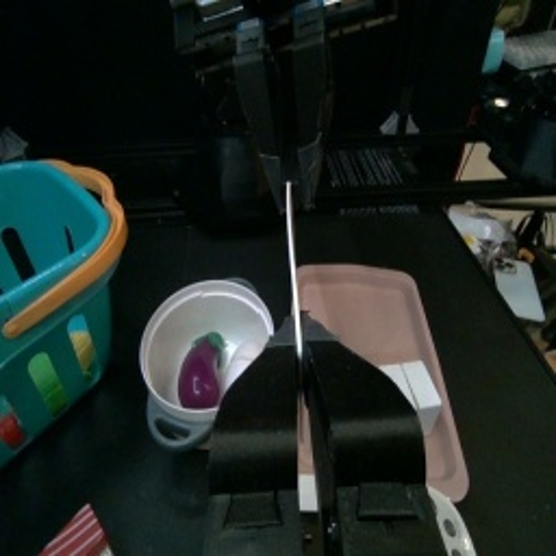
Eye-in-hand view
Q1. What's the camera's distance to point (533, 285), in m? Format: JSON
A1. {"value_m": 0.634}

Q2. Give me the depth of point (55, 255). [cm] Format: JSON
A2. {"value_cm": 36.2}

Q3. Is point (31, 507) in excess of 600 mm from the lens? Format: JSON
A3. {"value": false}

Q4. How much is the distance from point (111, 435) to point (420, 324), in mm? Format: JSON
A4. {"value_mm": 315}

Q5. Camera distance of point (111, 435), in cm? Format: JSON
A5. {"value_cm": 30.0}

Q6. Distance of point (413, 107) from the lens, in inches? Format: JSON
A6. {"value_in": 24.2}

